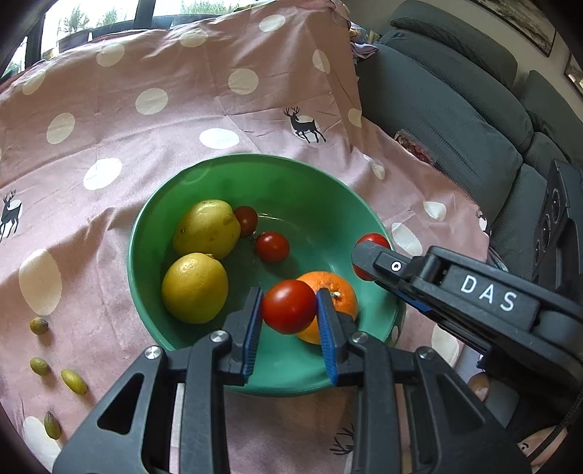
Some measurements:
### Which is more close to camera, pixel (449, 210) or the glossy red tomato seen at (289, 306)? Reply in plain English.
That would be the glossy red tomato seen at (289, 306).

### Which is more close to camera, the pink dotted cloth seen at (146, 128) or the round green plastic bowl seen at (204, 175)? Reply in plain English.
That would be the round green plastic bowl.

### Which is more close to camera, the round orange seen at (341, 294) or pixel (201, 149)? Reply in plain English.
That would be the round orange seen at (341, 294).

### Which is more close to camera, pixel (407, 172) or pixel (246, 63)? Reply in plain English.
That would be pixel (246, 63).

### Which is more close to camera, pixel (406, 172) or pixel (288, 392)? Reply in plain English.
That would be pixel (288, 392).

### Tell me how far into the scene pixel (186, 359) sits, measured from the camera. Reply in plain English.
I'd estimate 66 mm.

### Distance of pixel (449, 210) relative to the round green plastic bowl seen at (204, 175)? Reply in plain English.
It comes to 518 mm.

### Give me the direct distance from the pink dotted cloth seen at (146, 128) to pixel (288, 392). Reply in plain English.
I'd say 416 mm.

